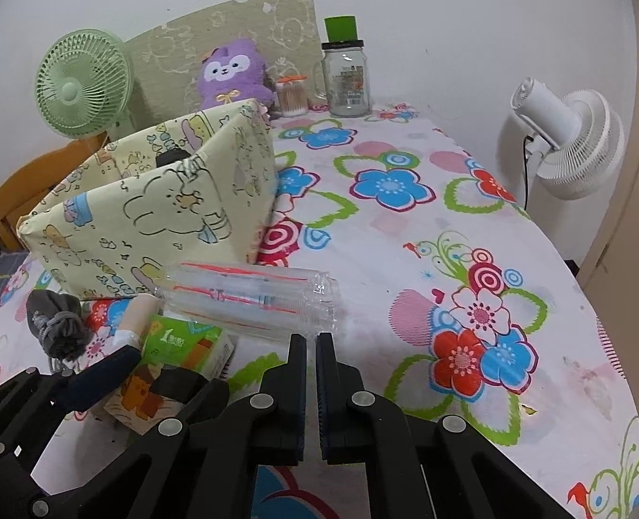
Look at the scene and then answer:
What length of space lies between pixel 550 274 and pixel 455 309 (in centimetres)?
9.2

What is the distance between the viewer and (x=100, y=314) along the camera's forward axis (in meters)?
0.193

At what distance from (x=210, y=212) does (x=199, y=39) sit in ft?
1.869

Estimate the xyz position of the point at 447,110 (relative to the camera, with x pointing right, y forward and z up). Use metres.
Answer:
(0.304, 0.572, 0.353)

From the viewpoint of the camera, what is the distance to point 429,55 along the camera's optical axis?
486 mm

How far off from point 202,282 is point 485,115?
73.7 cm

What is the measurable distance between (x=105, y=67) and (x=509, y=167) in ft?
3.117

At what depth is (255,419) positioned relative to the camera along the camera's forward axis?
6.8 centimetres

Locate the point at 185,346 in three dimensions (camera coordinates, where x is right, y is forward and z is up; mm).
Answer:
(-67, 131, -44)

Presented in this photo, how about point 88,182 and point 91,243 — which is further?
point 88,182

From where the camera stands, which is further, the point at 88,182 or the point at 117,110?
the point at 117,110

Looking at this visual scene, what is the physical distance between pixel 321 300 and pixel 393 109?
0.487 metres

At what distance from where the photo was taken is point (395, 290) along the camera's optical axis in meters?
0.176

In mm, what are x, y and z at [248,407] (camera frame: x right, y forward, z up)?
(-20, 73, -42)

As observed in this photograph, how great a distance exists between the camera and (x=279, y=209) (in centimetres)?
26.1

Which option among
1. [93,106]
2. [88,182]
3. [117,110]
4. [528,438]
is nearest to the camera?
[528,438]

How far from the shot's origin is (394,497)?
4.2 centimetres

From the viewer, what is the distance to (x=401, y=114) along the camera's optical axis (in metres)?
0.455

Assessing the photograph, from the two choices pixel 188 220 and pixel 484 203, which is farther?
pixel 484 203

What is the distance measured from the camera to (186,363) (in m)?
0.125

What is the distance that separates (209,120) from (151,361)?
8.62 inches

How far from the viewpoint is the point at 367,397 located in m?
0.077

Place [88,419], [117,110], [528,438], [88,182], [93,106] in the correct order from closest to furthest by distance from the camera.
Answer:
[528,438] < [88,419] < [88,182] < [93,106] < [117,110]
